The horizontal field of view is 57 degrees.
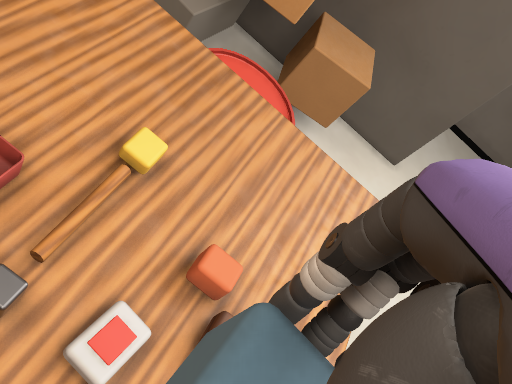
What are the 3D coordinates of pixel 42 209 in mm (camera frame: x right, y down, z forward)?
(-273, 22, 604)

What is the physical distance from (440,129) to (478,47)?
0.41 metres

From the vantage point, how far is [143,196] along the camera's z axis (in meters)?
0.69

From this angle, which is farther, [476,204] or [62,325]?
[62,325]

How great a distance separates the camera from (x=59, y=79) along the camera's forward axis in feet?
2.34

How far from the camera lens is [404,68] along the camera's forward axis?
6.879ft

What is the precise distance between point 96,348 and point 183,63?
54.1cm

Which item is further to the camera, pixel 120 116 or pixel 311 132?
pixel 311 132

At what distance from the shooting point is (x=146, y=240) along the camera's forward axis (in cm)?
66.2

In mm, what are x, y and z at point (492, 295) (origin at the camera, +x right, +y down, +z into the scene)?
(38, 17, 77)

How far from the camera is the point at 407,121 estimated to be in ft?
7.38

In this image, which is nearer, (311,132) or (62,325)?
(62,325)

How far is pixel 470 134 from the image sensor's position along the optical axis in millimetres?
3065

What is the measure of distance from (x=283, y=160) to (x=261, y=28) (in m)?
1.54

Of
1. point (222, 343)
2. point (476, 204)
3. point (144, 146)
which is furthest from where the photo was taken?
point (144, 146)

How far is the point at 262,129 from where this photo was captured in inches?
35.70

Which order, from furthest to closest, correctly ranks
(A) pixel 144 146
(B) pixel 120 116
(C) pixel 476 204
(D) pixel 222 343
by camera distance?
1. (B) pixel 120 116
2. (A) pixel 144 146
3. (D) pixel 222 343
4. (C) pixel 476 204

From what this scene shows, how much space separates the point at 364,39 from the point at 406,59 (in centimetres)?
20.3

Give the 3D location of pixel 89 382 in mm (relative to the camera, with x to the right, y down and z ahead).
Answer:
(-185, 212, 526)

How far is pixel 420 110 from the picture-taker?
2188mm

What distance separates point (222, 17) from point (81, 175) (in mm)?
1385

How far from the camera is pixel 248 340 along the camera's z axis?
0.16m

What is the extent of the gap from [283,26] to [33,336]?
1.95 metres
